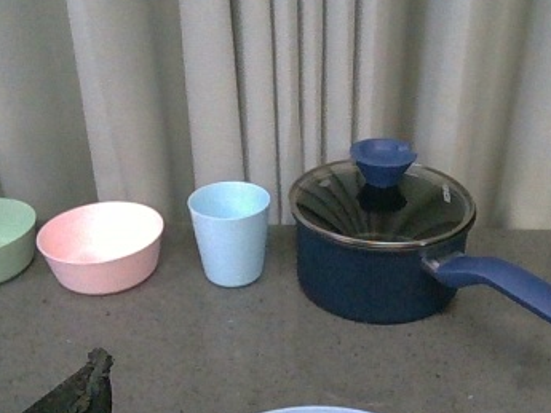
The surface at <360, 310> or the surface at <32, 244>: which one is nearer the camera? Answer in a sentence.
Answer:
Of the surface at <360, 310> and the surface at <32, 244>, nearest the camera position is the surface at <360, 310>.
